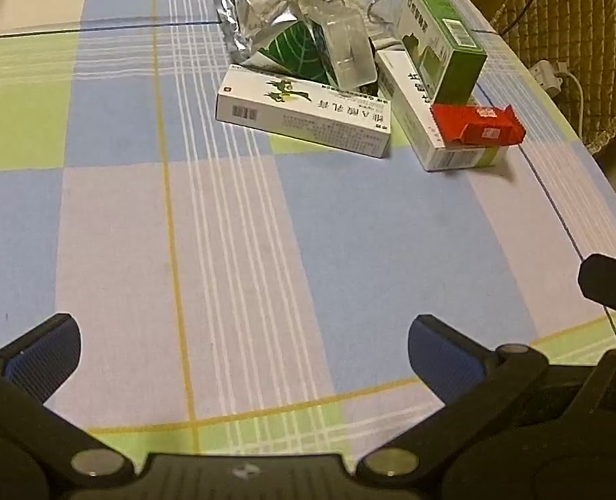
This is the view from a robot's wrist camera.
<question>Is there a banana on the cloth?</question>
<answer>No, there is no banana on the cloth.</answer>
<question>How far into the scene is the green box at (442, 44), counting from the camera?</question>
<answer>34.1 cm</answer>
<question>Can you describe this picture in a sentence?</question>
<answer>Several small boxes and packets sit together at the far side of a checked cloth, with dark gripper parts in the foreground.</answer>
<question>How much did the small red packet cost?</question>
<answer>The photo can't show what the red packet cost.</answer>
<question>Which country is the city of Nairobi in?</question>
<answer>Kenya</answer>
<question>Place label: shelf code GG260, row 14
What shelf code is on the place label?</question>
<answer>The shelf code is GG260.</answer>
